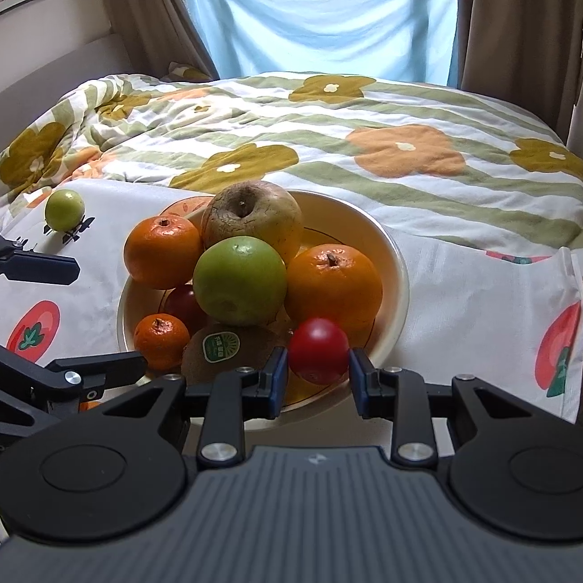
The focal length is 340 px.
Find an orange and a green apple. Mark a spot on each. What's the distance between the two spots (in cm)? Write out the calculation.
Orange: at (163, 250), depth ≈ 20.2 cm
Green apple: at (240, 276), depth ≈ 16.8 cm
Gap in the image plane ≈ 6.3 cm
Depth gap = 20.2 - 16.8 = 3.4 cm
Distance = √(gap in the image plane² + depth gap²) = √(6.3² + 3.4²) = 7.2 cm
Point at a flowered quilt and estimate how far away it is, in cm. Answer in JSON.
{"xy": [441, 163], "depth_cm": 68.2}
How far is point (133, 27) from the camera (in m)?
1.23
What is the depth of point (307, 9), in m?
1.15
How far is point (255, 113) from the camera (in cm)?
96.6
